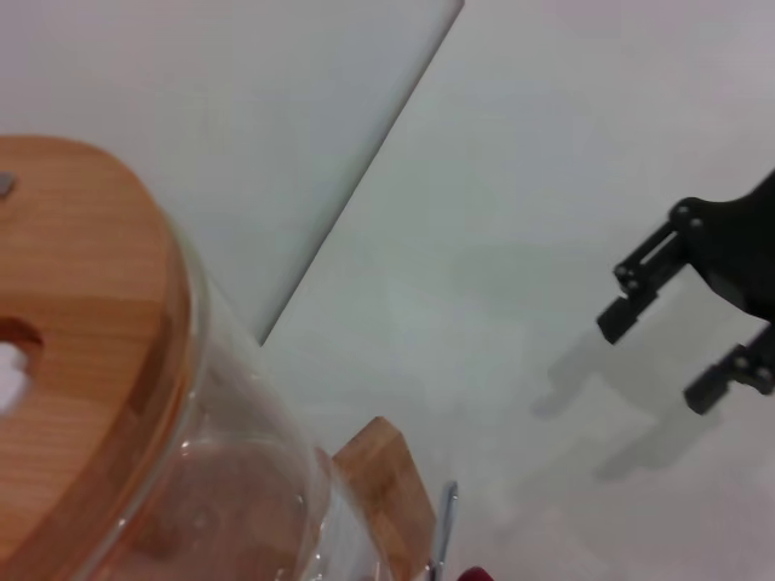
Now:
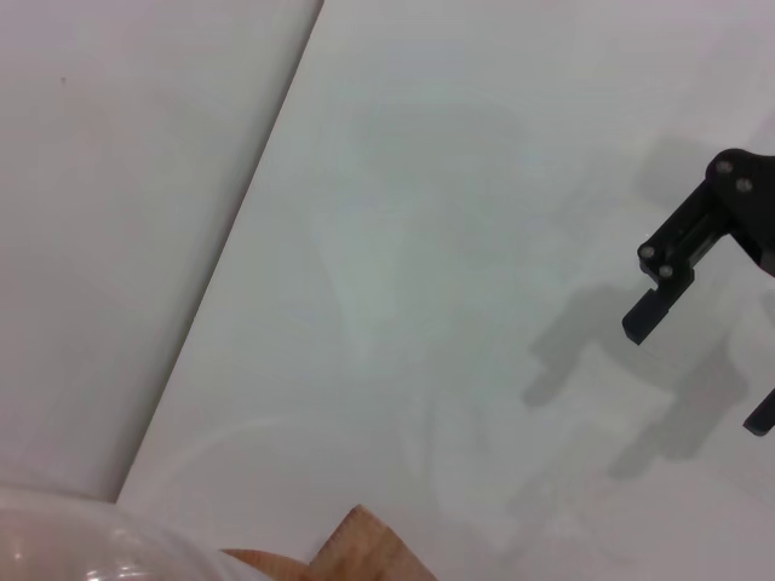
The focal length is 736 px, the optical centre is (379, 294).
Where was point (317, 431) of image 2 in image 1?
[356, 421]
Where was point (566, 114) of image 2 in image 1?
[593, 195]
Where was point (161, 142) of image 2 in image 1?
[264, 183]
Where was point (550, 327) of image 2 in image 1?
[559, 357]
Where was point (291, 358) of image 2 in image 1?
[342, 364]
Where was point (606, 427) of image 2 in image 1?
[596, 439]
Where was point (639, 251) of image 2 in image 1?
[616, 270]
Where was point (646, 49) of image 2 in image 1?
[666, 149]
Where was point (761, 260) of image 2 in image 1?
[711, 282]
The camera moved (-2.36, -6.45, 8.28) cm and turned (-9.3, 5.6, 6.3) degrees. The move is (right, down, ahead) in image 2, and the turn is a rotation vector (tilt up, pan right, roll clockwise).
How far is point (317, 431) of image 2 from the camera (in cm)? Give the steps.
Same point in image 1: (356, 421)
Lens distortion: small
Corrected for the turn = (356, 421) rotated by (9.3, -5.6, -6.3) degrees = (292, 307)
Disparity in y = 307 - 431 = -124 px
Pixels from centre = 307 - 294 = 13 px
Depth = (focal length × move down - pixels from centre × move ahead) / disparity = (736 × (-6.45) - 13 × 8.28) / (-124) = (-4747.2 - 107.64) / (-124) = -4854.84 / (-124) = 39.2 cm
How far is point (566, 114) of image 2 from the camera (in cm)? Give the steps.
Same point in image 1: (593, 195)
Lens distortion: small
Corrected for the turn = (593, 195) rotated by (9.3, -5.6, -6.3) degrees = (505, 54)
Disparity in x = 505 - 566 = -61 px
Pixels from centre = 505 - 379 = 126 px
Depth = (focal length × move right - pixels from centre × move ahead) / disparity = (736 × (-2.36) - 126 × 8.28) / (-61) = (-1736.96 - 1043.28) / (-61) = -2780.24 / (-61) = 45.6 cm
